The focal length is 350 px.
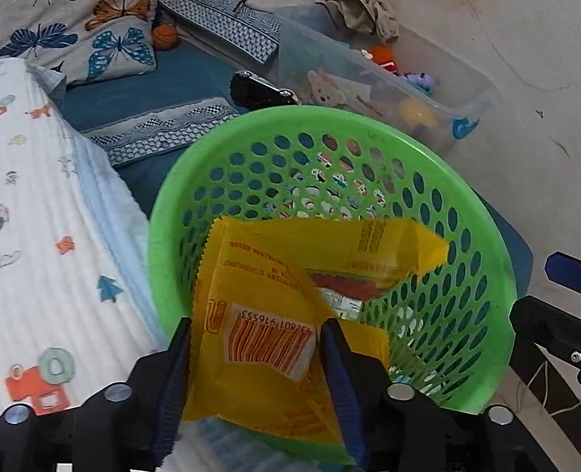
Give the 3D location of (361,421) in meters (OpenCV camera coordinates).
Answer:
(0.017, 0.043, 0.072)

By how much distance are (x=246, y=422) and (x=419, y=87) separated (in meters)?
0.778

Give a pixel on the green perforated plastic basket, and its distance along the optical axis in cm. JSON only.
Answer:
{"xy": [474, 217], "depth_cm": 27.5}

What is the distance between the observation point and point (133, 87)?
2.602 ft

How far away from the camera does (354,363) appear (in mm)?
94

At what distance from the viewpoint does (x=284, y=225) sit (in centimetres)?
12.7

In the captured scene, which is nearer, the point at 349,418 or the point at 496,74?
the point at 349,418

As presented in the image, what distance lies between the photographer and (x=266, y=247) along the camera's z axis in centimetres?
12.2

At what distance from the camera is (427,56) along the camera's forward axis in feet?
2.346

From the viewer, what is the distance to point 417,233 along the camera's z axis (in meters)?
0.126

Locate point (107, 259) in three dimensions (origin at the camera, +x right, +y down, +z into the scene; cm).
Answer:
(-10.4, 1.3, 18.0)

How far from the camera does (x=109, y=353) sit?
0.496 ft

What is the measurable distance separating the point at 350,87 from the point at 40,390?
0.644 metres

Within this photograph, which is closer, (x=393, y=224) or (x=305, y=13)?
(x=393, y=224)

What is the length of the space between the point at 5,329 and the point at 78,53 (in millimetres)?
904

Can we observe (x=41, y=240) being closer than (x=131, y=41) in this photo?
Yes

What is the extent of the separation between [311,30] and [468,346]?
1.897 feet

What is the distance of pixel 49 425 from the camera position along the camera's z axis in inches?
2.40
